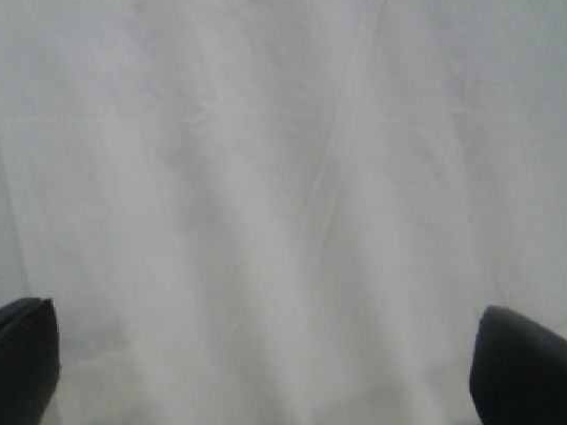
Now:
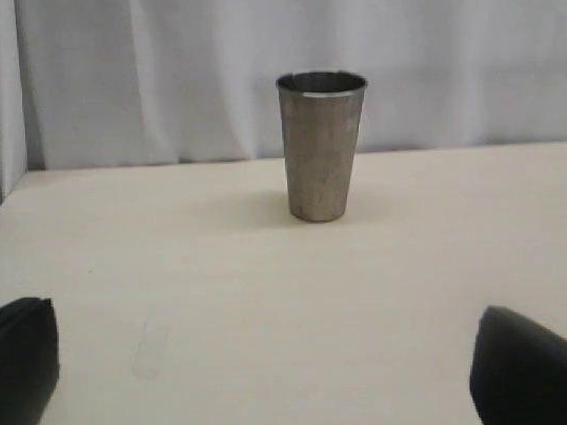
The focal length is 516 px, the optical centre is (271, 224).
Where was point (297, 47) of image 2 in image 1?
[244, 415]
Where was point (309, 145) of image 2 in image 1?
out of view
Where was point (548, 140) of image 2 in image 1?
hidden
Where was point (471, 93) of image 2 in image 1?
[421, 396]
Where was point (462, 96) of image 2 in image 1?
[413, 402]
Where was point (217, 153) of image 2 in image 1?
out of view
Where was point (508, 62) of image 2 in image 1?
[443, 361]
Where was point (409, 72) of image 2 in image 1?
[357, 399]
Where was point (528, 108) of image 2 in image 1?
hidden
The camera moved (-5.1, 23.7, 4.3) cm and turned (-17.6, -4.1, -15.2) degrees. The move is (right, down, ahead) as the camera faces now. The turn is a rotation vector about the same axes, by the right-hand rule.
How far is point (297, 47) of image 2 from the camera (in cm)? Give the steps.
In image 1: (244, 415)
Lens distortion: small
Without the rotation = (244, 415) rotated by (17.6, 4.1, 15.2) degrees = (255, 242)
Parallax in y = 242 - 47 = 195 px
Pixels from centre = 242 - 224 = 18 px
Depth = (focal length * move down - pixels from centre * move ahead) / parallax = (516 * 23.7 - 18 * 4.3) / 195 = (12229.2 - 77.4) / 195 = 12151.8 / 195 = 62.3 cm
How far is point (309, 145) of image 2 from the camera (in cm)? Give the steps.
In image 1: out of view, so can't triangulate
Estimated depth ≈ 49.4 cm
